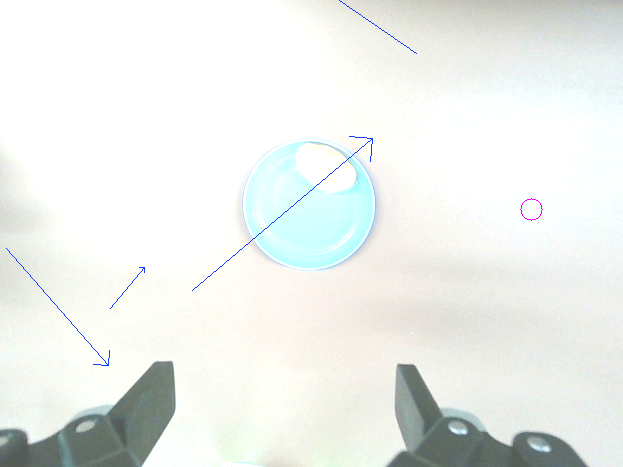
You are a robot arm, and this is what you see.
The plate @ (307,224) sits 60 centimeters from the camera.
